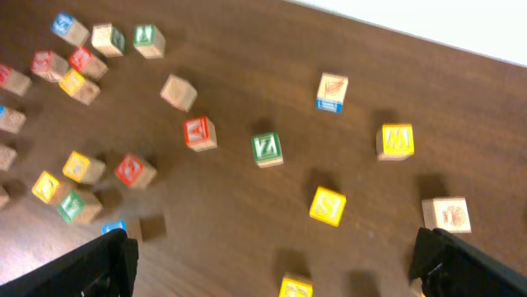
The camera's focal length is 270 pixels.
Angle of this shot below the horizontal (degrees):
73
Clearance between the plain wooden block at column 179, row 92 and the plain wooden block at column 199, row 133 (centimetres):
2.7
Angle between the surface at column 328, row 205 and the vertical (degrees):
86
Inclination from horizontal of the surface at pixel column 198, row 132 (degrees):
1
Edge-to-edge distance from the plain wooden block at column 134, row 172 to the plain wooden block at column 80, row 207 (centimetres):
4.8
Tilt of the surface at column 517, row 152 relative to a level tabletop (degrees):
0
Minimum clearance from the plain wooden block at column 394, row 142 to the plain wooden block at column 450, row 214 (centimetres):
4.7
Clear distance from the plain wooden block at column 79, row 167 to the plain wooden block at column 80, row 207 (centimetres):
1.0
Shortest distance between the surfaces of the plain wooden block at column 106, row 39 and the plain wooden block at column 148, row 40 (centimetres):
3.7
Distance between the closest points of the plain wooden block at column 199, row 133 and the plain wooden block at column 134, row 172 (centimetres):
5.6
